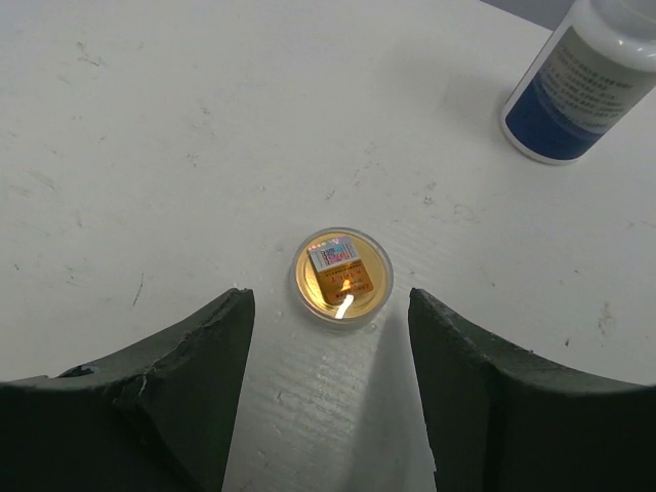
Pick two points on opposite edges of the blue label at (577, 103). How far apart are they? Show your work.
Physical size ≈ 5.3 cm
Opposite edges: (542, 155), (609, 58)
Size in pixels = √((609 − 542)² + (155 − 58)²) = 118 px
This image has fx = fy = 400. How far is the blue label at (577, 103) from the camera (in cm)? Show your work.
Depth = focal length × physical size ÷ size in pixels = 400 × 5.3 ÷ 118 = 18.0 cm
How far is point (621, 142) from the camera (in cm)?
22.8
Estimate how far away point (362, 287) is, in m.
0.153
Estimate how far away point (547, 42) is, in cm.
18.7
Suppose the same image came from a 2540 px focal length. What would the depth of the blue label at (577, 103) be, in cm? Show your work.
Depth = focal length × physical size ÷ size in pixels = 2540 × 5.3 ÷ 118 = 114.1 cm
